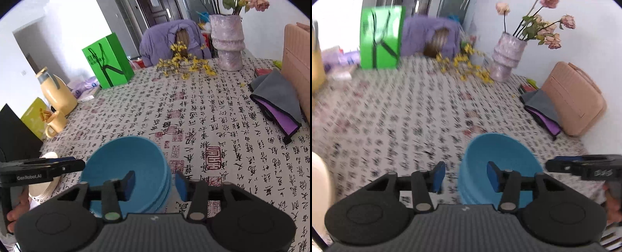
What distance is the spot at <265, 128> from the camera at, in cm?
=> 28.3 cm.
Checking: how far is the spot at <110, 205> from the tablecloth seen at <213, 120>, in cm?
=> 35.1 cm.
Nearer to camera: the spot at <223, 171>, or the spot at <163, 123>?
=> The spot at <223, 171>.
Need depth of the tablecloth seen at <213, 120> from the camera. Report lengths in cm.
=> 35.7 cm.
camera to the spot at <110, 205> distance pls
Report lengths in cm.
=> 6.4 cm.
